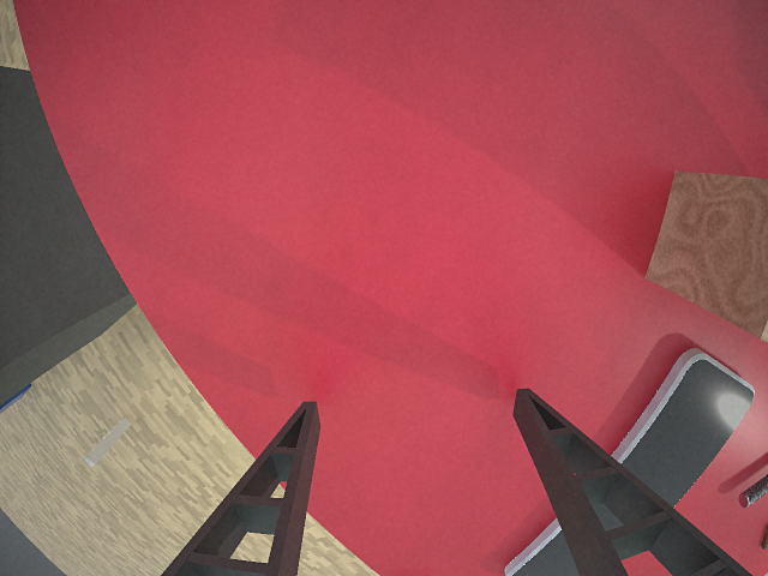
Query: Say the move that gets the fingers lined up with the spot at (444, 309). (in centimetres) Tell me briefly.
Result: You'd go 0.7 centimeters right and 3.4 centimeters up.
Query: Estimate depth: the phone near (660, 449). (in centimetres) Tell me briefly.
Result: I'd say 12.6 centimeters.
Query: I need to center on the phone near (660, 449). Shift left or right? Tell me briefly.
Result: Right, as far as I can tell.
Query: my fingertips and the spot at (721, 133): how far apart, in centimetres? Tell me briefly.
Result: Around 15.5 centimeters, I'd say.
